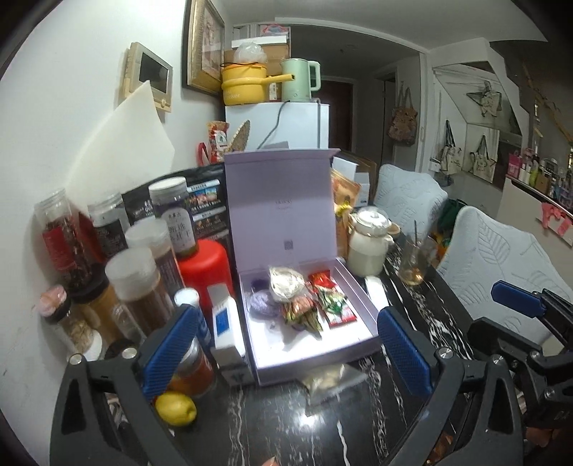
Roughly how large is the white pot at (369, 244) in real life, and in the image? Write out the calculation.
True size ~ 16.4 cm
Edges: (368, 277), (372, 206)
Size in the image = sqrt((372 - 368)**2 + (277 - 206)**2) = 71 px
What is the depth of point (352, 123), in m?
3.35
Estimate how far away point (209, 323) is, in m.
0.33
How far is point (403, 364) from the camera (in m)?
0.07
